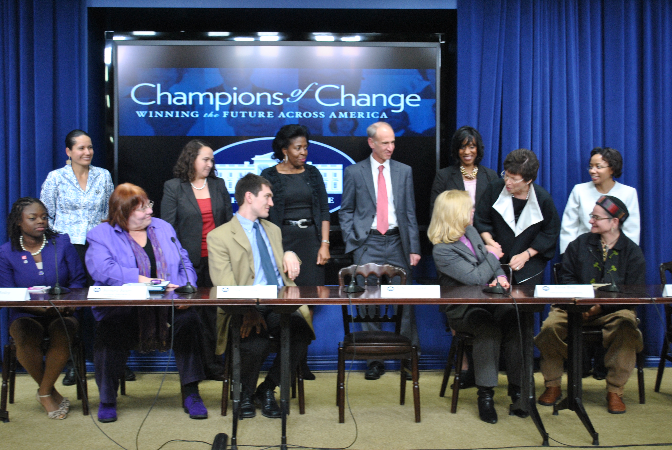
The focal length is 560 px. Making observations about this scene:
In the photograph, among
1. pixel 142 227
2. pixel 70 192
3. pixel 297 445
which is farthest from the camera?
pixel 70 192

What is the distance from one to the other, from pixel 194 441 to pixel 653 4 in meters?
4.35

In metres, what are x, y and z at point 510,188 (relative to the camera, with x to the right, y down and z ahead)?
(1.11, -0.23, 3.57)

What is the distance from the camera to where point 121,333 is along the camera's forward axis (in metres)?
2.88

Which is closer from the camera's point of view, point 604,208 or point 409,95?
point 604,208

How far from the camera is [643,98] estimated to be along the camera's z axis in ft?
13.8

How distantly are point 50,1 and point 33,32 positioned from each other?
252mm

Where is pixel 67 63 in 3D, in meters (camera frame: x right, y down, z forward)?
(-1.94, -1.16, 4.04)

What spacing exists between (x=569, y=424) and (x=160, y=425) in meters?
2.04

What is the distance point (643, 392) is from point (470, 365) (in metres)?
0.96

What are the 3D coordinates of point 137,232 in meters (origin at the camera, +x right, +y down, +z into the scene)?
(-1.07, 0.04, 3.04)

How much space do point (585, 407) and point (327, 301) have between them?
1708 millimetres

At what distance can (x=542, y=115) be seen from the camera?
416 centimetres

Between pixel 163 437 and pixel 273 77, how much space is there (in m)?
2.68

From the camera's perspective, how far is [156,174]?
13.8ft

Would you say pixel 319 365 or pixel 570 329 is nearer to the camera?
pixel 570 329

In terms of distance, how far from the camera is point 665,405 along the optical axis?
10.3 ft

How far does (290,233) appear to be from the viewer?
368 cm

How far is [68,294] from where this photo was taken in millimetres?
2635

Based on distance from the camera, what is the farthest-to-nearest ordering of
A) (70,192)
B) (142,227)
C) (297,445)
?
(70,192) > (142,227) > (297,445)

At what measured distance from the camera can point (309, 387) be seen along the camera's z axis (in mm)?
3523

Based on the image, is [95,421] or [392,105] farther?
[392,105]

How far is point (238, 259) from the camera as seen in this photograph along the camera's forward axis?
9.75 ft
